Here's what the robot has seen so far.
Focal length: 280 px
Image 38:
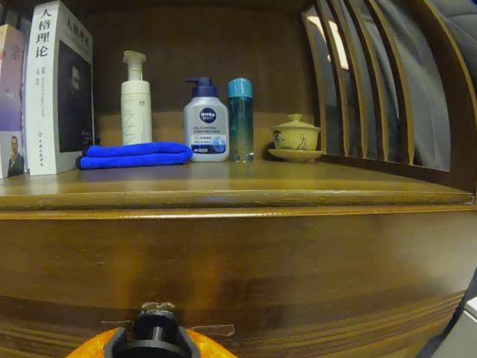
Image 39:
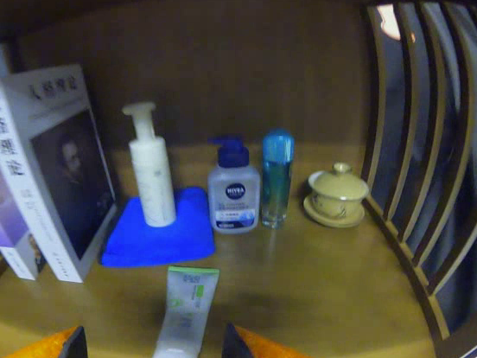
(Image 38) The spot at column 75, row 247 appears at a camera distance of 0.124 meters.
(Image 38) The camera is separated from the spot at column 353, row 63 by 0.372 meters.
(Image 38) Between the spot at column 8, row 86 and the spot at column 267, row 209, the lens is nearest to the spot at column 267, row 209.
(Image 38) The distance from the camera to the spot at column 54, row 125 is 0.266 meters.
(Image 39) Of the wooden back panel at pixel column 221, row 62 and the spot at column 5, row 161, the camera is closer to the spot at column 5, row 161.
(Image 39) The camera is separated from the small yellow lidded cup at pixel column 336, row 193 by 0.351 meters.
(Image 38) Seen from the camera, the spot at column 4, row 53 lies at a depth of 0.228 meters.
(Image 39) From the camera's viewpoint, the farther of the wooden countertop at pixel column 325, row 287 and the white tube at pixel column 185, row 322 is the wooden countertop.
